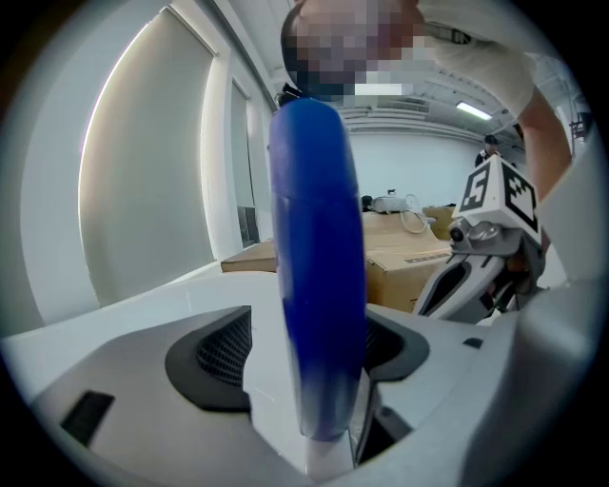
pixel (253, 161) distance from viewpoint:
1.56 meters
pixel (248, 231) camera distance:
1.69 meters
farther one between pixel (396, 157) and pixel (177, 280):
pixel (396, 157)
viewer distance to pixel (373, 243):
0.79 meters
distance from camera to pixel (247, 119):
1.46 meters
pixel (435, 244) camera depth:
0.68 meters
